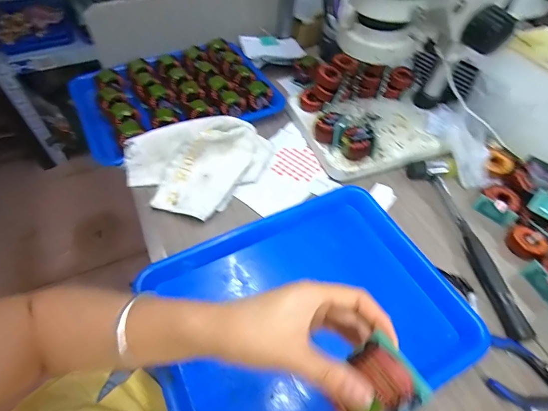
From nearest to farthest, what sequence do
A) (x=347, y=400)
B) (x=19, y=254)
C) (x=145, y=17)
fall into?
(x=347, y=400) → (x=145, y=17) → (x=19, y=254)

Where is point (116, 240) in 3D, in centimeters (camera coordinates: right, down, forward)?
(-66.5, 14.8, 132.2)

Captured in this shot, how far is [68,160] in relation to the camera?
141.8 centimetres

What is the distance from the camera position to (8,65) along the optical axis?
1046 millimetres

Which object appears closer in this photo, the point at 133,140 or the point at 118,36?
the point at 133,140

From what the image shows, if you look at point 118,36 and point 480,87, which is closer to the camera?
point 480,87

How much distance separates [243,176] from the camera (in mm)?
480

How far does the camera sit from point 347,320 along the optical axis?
245 millimetres

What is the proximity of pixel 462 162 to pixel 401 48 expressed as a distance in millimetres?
209

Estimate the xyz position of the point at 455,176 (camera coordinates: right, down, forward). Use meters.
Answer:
(0.283, -0.046, 0.529)

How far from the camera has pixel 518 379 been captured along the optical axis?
359 millimetres

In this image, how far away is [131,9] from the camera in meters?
0.589

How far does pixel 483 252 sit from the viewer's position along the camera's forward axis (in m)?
0.433

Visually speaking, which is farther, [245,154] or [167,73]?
[167,73]

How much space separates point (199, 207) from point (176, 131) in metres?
0.129

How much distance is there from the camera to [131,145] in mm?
464

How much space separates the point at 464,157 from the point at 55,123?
1.423 meters

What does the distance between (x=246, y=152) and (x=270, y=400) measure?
1.078 ft

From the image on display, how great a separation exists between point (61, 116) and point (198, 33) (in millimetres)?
870

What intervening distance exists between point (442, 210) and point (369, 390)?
0.368m

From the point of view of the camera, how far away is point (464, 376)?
0.355 m

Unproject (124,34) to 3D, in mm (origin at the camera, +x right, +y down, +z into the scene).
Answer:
(-304, -347, 636)

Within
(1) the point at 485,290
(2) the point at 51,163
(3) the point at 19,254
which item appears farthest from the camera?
(2) the point at 51,163
